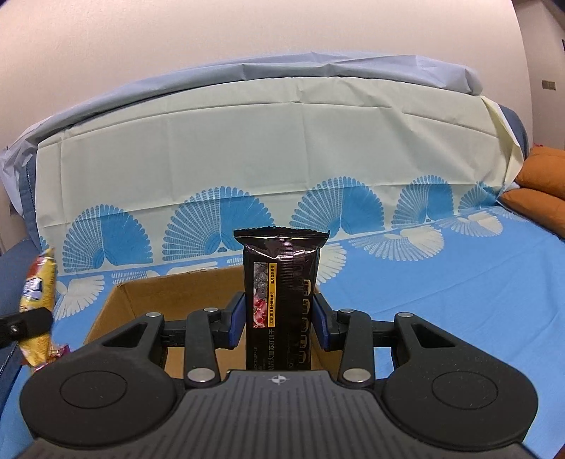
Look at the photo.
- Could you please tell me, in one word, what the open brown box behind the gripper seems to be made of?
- Cardboard
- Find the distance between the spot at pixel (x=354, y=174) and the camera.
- 0.633 metres.
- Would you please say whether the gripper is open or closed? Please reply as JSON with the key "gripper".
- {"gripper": "closed"}
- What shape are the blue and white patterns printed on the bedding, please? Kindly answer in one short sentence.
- They are shaped like open fans or scallop shells.
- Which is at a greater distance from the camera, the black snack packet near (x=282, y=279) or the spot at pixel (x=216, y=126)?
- The spot at pixel (x=216, y=126).
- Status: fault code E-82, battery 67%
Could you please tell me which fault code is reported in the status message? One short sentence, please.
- The reported fault code is E-82.
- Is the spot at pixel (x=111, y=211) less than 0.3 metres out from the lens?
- No.
